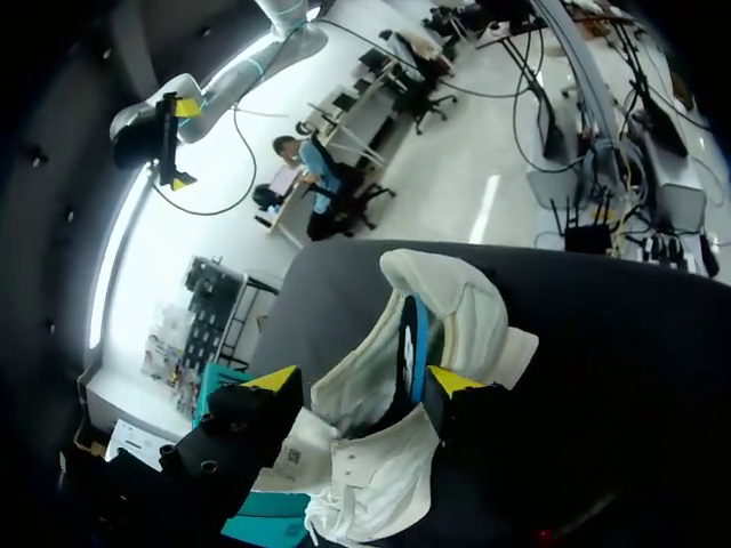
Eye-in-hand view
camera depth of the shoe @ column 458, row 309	11.5 centimeters.
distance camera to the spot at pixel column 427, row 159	197.5 centimeters.
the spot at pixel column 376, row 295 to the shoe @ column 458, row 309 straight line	22.5 centimeters.
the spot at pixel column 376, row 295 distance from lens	33.7 centimeters.
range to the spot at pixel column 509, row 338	12.1 centimeters.
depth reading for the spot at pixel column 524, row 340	11.8 centimeters.
